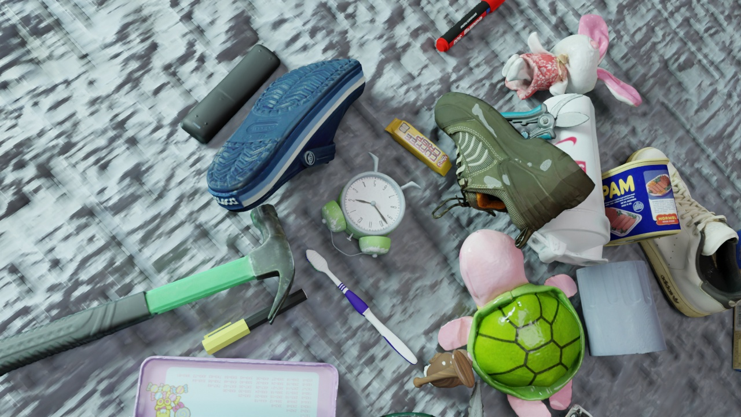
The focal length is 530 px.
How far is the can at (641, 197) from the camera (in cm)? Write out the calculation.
Edge pixels: (631, 161), (645, 239)
Actual span parallel to the image plane ≈ 10.2 cm
Apparent span = √((645 - 631)² + (239 - 161)²) = 79 px
Depth = focal length × actual span / apparent span = 530 × 10.2 / 79 = 68.4 cm
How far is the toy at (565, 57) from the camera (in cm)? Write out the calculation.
Edge pixels: (504, 83), (637, 91)
Actual span parallel to the image plane ≈ 18.5 cm
Apparent span = √((637 - 504)² + (91 - 83)²) = 133 px
Depth = focal length × actual span / apparent span = 530 × 18.5 / 133 = 73.7 cm
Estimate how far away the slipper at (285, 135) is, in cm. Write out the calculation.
Edge pixels: (348, 59), (232, 211)
Actual span parallel to the image plane ≈ 22.5 cm
Apparent span = √((348 - 232)² + (211 - 59)²) = 191 px
Depth = focal length × actual span / apparent span = 530 × 22.5 / 191 = 62.4 cm
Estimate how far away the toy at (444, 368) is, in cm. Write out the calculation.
Edge pixels: (413, 380), (474, 380)
Actual span parallel to the image plane ≈ 6.9 cm
Apparent span = 474 - 413 = 61 px
Depth = focal length × actual span / apparent span = 530 × 6.9 / 61 = 60.0 cm
